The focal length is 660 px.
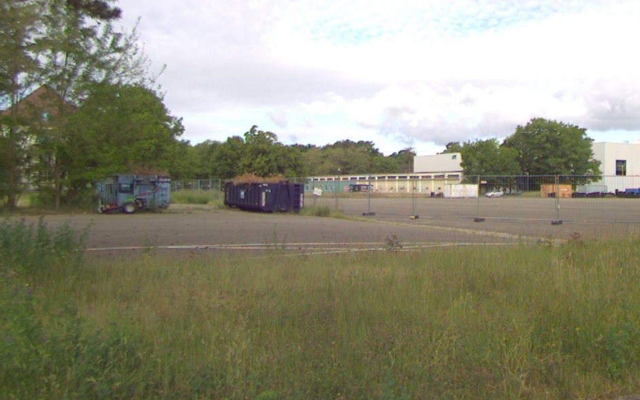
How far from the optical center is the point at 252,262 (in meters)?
9.02

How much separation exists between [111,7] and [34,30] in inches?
811

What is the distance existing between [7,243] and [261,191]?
27.7 m

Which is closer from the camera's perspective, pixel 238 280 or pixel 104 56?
pixel 238 280

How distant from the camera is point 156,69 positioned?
30.7 metres

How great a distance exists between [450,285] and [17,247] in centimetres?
473

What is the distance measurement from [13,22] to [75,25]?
2.40 metres

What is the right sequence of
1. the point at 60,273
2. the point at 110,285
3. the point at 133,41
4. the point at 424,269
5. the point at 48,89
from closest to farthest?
the point at 110,285 → the point at 60,273 → the point at 424,269 → the point at 48,89 → the point at 133,41

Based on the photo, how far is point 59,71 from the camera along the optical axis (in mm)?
29728

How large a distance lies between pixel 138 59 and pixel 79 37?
261 cm

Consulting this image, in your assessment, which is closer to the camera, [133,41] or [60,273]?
[60,273]

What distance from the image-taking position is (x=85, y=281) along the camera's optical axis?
729 cm

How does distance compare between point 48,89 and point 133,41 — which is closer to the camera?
point 48,89

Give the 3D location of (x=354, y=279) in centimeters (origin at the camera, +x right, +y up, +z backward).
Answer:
(44, -94, -820)

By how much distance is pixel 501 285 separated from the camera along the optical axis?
7.82m

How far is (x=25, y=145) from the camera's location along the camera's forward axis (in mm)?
30594

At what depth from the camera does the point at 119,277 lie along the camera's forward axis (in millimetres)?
8325

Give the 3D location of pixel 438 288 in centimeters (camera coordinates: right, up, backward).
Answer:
(132, -93, -724)

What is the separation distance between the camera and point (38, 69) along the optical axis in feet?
97.3

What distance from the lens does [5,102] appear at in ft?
98.5

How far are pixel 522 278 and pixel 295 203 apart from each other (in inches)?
1119

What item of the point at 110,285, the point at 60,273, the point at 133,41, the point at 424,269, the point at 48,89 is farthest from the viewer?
the point at 133,41

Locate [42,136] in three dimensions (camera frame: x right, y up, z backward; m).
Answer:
(-12.10, 2.72, -30.44)
